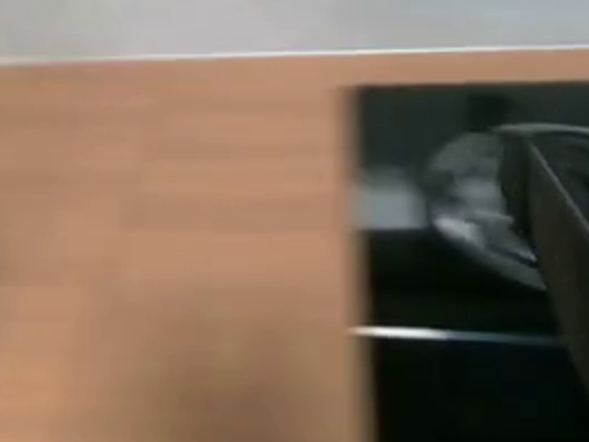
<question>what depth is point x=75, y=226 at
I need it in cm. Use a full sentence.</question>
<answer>The depth of point x=75, y=226 is 64.2 centimeters.</answer>
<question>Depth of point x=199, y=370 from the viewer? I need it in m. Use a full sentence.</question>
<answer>The distance from the camera to point x=199, y=370 is 0.532 meters.</answer>
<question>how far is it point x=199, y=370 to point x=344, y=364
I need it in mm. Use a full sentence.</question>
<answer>The Euclidean distance from point x=199, y=370 to point x=344, y=364 measures 102 millimeters.</answer>
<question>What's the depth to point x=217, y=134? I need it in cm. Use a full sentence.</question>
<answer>The depth of point x=217, y=134 is 75.0 centimeters.</answer>
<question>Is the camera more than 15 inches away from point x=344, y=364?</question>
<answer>yes</answer>
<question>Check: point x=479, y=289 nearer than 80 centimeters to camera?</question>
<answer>yes</answer>
